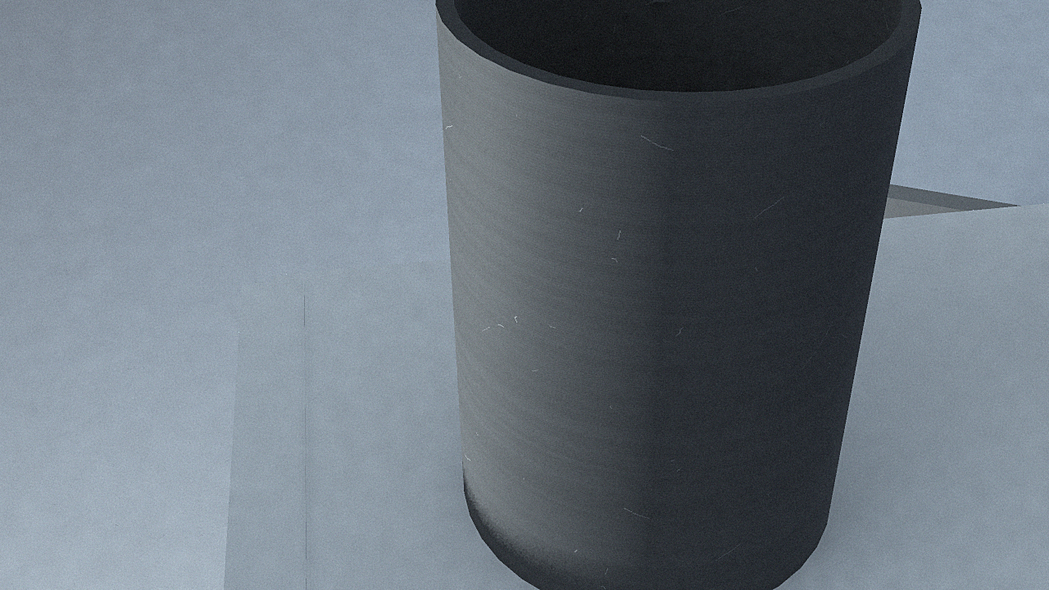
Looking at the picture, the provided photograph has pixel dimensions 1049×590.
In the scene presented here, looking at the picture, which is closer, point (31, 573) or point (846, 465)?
point (846, 465)

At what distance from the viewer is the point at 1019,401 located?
296mm

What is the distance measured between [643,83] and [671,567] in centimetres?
9.8

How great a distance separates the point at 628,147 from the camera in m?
0.18

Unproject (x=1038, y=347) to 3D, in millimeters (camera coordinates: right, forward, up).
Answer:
(126, 312, -13)

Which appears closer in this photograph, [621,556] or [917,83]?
[621,556]

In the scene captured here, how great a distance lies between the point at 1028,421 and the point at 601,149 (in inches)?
6.11

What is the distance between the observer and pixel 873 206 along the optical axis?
20.9 centimetres

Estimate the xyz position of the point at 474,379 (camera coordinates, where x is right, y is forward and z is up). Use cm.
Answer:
(-0.9, 23.8, -1.6)

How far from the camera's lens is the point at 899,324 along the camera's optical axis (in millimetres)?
320

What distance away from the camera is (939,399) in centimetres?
29.7

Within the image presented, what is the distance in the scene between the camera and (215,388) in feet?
6.98

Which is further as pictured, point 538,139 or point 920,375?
point 920,375

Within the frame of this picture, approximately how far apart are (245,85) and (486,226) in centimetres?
292.4

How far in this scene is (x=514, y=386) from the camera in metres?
0.23

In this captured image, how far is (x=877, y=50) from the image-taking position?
7.55 inches

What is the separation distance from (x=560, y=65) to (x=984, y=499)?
0.423 feet
